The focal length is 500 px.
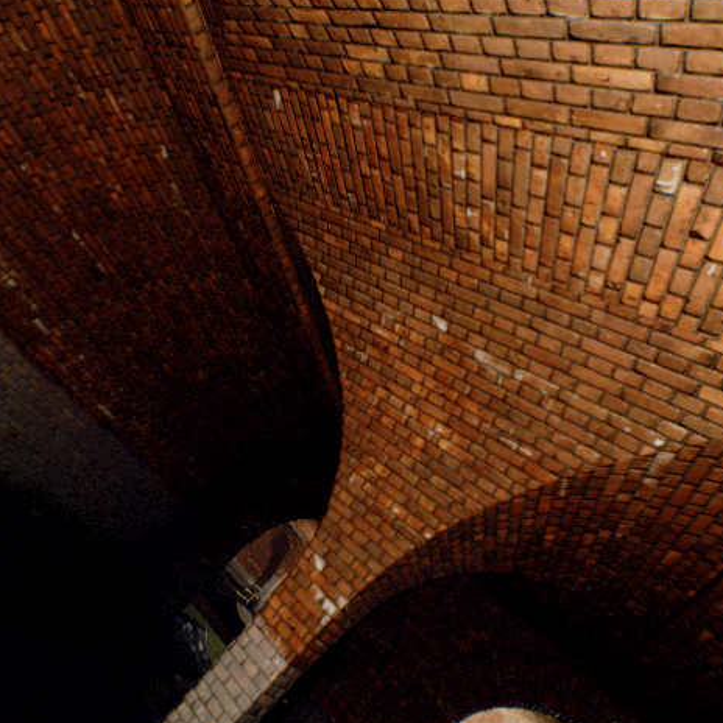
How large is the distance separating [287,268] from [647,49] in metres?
3.61

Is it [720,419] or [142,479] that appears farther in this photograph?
[142,479]

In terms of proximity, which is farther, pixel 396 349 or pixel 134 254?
pixel 134 254

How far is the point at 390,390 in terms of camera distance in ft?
13.4

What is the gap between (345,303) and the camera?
14.1 ft

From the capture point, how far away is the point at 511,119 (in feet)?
8.24

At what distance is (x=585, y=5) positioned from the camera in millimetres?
1886

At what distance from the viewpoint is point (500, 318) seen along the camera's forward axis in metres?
3.34

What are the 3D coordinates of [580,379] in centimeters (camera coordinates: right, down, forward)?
(129, 12, 310)

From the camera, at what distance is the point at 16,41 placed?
14.5 feet

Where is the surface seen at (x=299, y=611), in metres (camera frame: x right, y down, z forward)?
(-0.49, 1.99, 3.74)

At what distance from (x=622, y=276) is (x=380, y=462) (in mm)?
2211

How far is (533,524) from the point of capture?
3.85 meters

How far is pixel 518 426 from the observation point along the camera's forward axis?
3438 mm

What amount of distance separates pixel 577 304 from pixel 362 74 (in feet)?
5.66

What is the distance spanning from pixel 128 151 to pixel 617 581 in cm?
622

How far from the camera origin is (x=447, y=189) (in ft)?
10.1

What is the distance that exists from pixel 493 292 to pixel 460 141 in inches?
36.4

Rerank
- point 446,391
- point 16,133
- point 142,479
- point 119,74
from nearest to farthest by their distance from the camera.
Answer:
point 446,391
point 119,74
point 16,133
point 142,479

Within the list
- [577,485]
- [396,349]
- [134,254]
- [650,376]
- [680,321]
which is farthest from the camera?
[134,254]

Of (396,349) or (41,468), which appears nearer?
(396,349)

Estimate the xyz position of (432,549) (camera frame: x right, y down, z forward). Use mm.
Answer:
(560, 1515, 3911)

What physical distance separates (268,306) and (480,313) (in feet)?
10.6
